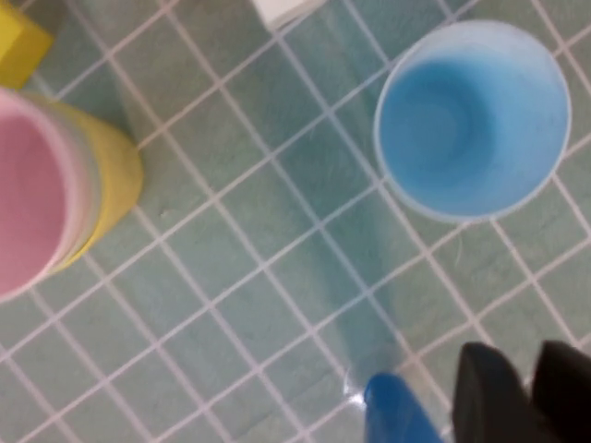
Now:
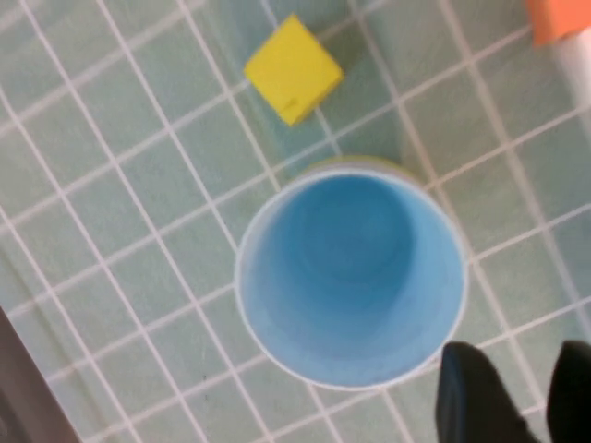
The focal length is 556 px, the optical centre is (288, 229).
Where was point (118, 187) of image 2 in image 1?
out of view
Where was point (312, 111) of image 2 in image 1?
[29, 76]
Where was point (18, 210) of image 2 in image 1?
out of view
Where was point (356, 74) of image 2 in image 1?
[63, 34]
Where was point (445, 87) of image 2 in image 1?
[149, 35]
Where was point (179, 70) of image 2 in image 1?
out of view
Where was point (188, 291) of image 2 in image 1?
out of view
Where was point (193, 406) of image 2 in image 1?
out of view
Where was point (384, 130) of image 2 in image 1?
[103, 85]
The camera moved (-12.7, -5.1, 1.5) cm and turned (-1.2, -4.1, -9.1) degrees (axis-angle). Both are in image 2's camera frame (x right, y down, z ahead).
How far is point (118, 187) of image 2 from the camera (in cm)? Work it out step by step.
In image 1: out of view, so can't triangulate
Depth ≈ 35.8 cm
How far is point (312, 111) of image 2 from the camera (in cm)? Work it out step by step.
In image 1: (29, 76)
Lens distortion: small
Without the rotation = (29, 76) rotated by (1.2, 4.1, 9.1) degrees = (102, 33)
Parallax in x = 102 - 312 = -210 px
Pixels from centre = 102 - 288 = -186 px
Depth = (focal length * move right - pixels from centre * move ahead) / parallax = (556 * (-12.7) - (-186) * 1.5) / (-210) = (-7061.2 - (-279)) / (-210) = -6782.2 / (-210) = 32.3 cm
